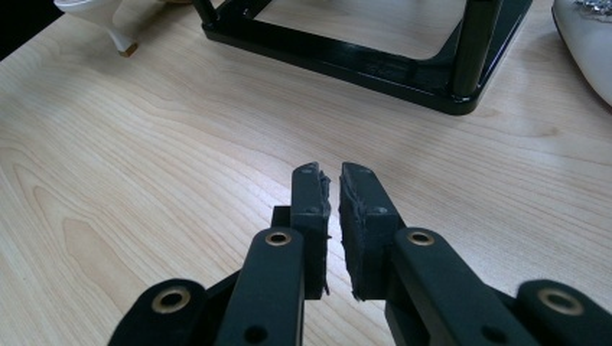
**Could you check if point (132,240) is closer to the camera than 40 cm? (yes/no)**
Yes

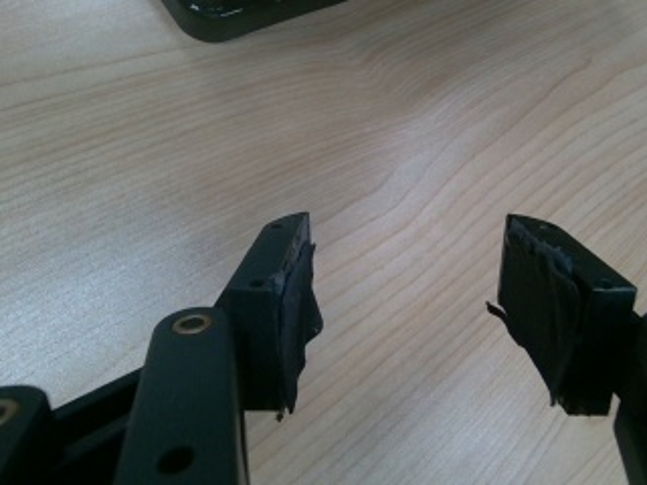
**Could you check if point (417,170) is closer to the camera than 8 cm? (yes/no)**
No

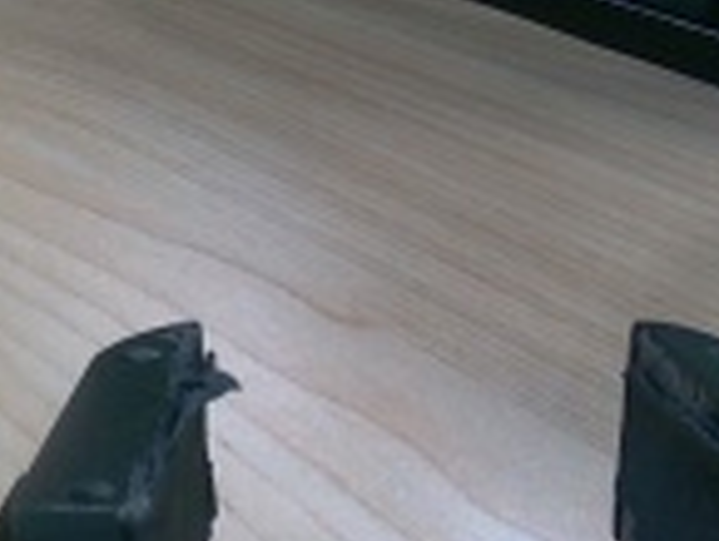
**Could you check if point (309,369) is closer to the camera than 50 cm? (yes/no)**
Yes

